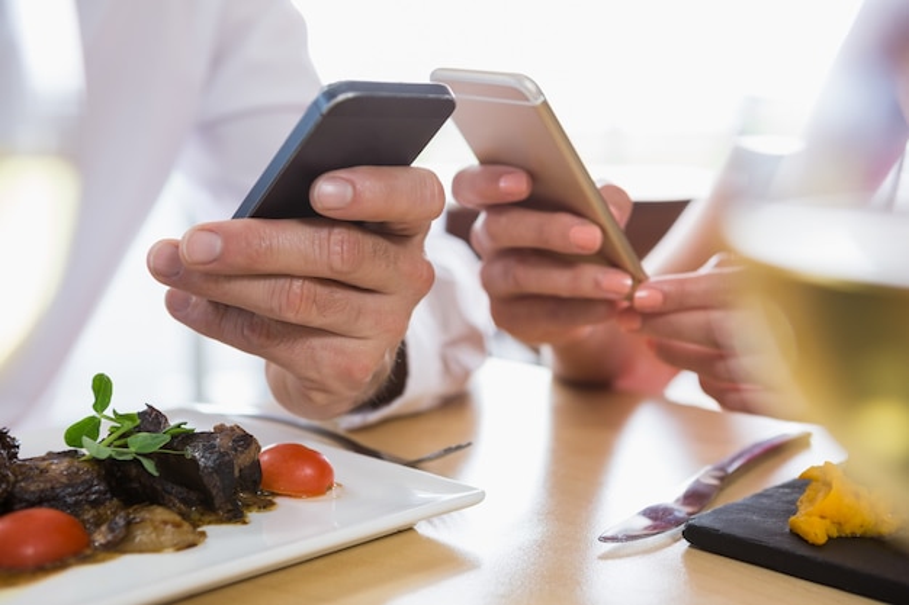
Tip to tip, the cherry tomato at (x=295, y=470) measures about 1.2 inches.
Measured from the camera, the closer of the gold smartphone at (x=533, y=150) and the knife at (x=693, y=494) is the knife.
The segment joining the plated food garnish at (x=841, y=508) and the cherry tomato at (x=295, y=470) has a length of 8.3 inches.
